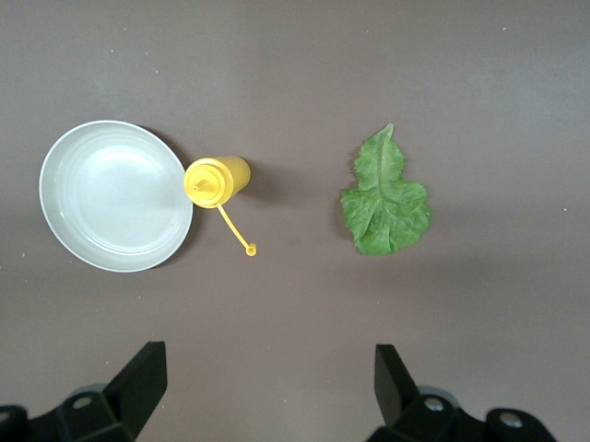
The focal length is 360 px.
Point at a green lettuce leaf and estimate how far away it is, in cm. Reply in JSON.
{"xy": [385, 211], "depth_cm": 46.7}
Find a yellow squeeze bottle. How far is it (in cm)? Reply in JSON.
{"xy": [214, 180], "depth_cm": 32.5}
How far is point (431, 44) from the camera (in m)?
0.434
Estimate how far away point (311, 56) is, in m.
0.439
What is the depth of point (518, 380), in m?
0.538
